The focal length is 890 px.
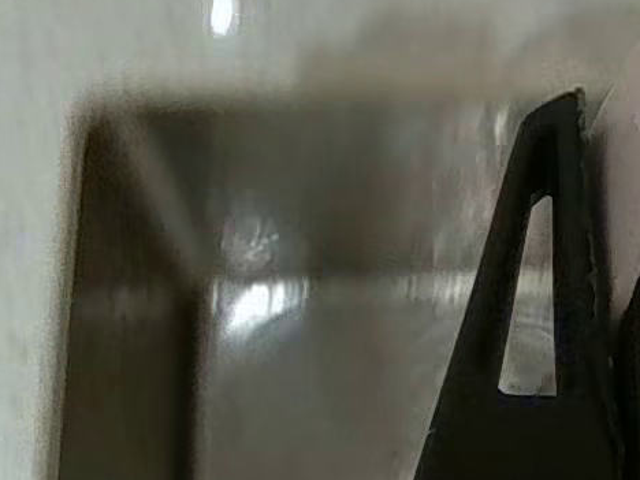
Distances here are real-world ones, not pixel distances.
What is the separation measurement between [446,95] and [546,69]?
0.040 m

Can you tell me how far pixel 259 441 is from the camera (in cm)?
48.7

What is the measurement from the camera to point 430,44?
1.069ft

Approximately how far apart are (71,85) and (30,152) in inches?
1.03

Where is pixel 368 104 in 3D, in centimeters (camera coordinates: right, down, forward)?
(1.9, -5.0, 32.8)

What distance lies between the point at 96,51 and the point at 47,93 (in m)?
0.021

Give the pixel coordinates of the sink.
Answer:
(129, 322)

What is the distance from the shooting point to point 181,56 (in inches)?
12.60

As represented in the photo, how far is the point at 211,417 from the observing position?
0.487 metres

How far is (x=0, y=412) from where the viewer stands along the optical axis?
0.986ft

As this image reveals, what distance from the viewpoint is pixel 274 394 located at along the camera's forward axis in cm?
49.4

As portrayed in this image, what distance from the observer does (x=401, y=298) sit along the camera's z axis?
1.676 feet

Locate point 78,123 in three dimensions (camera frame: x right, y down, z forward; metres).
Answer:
(-0.077, -0.039, 0.310)

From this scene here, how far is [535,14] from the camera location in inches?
12.98
